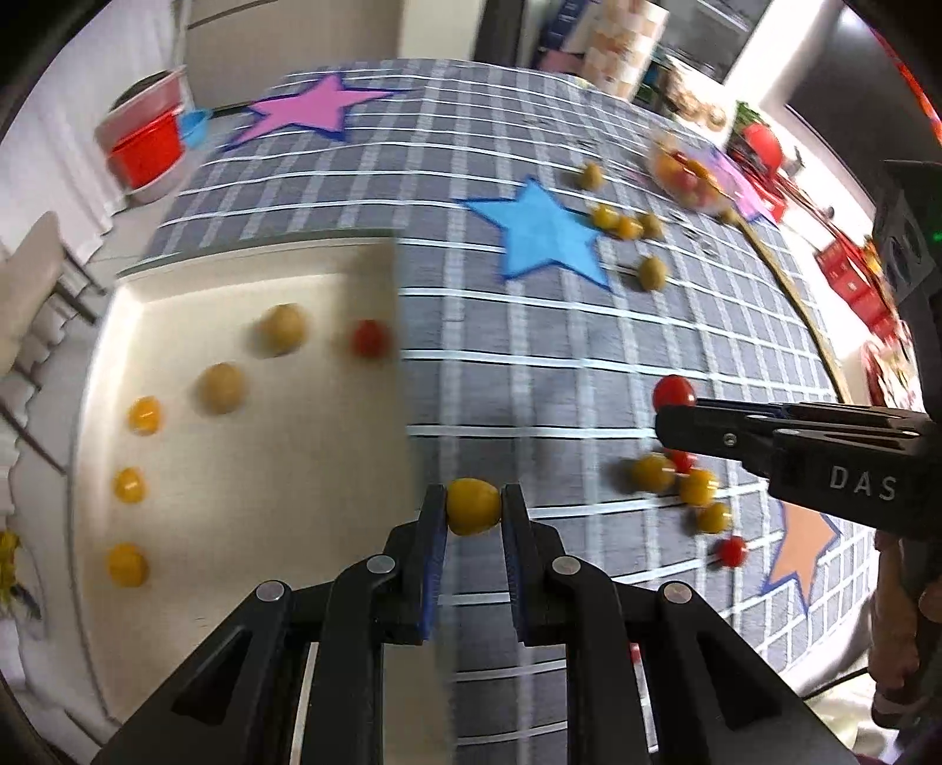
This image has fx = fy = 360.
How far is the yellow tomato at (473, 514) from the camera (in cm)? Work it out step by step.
True size ≈ 1.9 cm
Edge pixels: (473, 478), (473, 534)
Size in pixels = 534 - 478 = 56 px
Distance = focal length * true size / size in pixels = 360 * 1.9 / 56 = 12.2 cm
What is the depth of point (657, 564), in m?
0.178
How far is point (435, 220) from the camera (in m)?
0.237
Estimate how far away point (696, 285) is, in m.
0.264
